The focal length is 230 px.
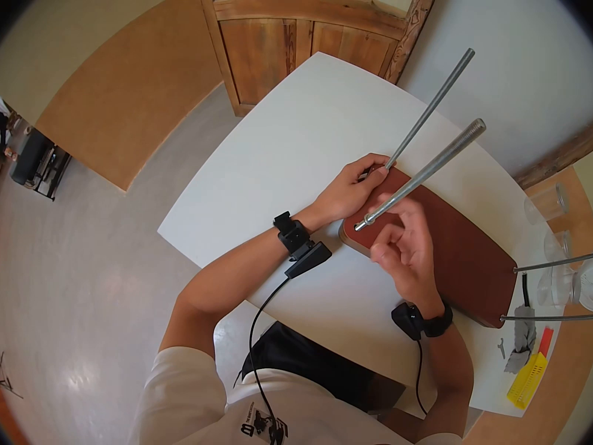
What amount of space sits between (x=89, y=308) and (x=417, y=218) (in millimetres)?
1761

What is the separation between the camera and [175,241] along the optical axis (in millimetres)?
361

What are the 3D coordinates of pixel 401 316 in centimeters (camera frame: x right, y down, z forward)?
(15.9, 14.0, 29.7)

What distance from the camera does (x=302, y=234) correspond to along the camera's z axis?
0.991ft

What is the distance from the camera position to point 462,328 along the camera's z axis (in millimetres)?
331

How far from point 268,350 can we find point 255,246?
12.98 inches

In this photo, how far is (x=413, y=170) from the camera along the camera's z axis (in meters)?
0.397

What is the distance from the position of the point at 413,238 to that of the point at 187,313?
11.70 inches

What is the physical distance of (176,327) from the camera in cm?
23.7

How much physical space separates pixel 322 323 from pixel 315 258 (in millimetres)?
108

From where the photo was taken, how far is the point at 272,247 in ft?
1.024

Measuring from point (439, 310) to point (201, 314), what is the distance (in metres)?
0.321

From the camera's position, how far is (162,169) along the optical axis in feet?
4.117

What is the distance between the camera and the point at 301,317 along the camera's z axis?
1.088 ft

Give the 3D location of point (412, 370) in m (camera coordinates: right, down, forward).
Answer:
(0.225, 0.280, 0.326)

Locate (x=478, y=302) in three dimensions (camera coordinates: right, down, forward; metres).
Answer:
(0.325, 0.136, 0.290)

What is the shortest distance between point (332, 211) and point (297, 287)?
12.7 centimetres

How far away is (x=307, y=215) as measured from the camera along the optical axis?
30.6cm
